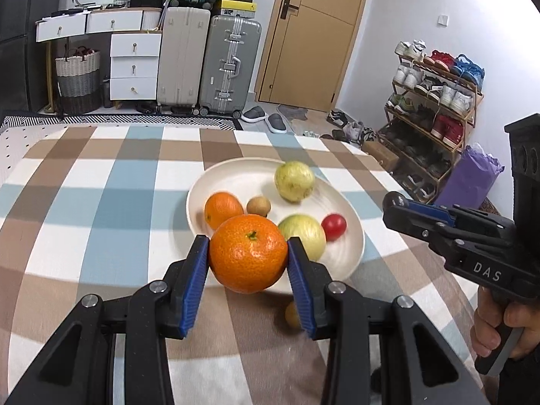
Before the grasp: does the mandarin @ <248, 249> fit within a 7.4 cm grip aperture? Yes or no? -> yes
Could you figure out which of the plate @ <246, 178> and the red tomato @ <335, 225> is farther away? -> the plate
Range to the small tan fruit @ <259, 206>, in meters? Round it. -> 0.27 m
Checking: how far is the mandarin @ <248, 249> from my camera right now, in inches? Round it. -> 4 in
